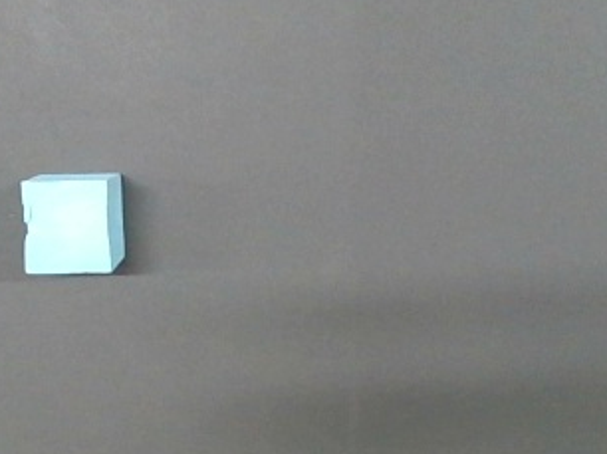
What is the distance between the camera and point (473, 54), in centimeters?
56.3 centimeters

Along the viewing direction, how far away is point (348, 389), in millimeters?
591 millimeters

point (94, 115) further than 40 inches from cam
Nope

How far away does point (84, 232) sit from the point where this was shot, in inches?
19.5 inches

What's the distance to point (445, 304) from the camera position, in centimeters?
58.8 centimeters

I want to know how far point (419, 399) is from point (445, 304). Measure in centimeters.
7.8 centimeters

